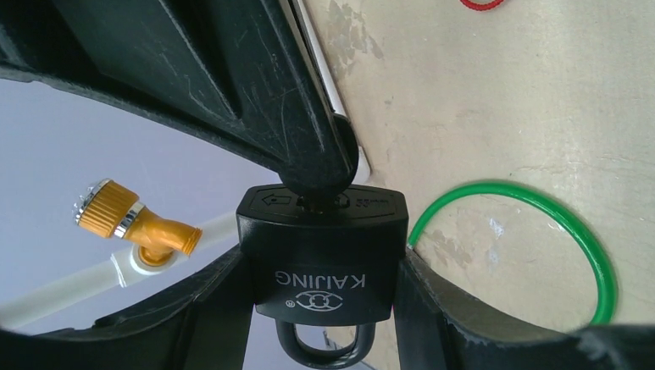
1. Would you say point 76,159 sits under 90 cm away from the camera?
Yep.
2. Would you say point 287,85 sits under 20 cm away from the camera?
Yep.
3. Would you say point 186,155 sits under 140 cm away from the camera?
Yep.
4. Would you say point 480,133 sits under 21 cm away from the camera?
Nope.
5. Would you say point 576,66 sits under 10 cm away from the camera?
Nope.
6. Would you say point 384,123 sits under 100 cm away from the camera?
Yep.
